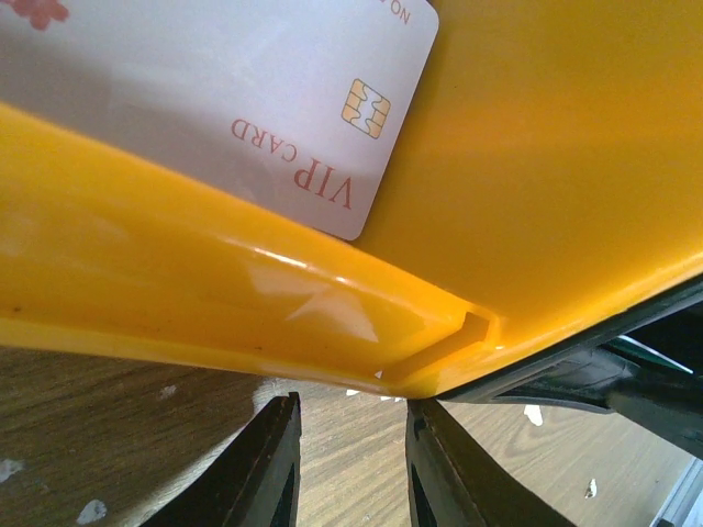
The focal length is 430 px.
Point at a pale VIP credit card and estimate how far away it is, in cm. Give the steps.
Location: (275, 101)
Edge pixels: (47, 119), (403, 119)
Size in the image = 403 - 47 = 356 px
True size ≈ 6.6 cm
Distance = focal length × true size / size in the image = 430 × 6.6 / 356 = 8.0 cm
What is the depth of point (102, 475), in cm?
8.0
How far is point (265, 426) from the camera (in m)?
0.08
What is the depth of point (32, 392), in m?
0.07
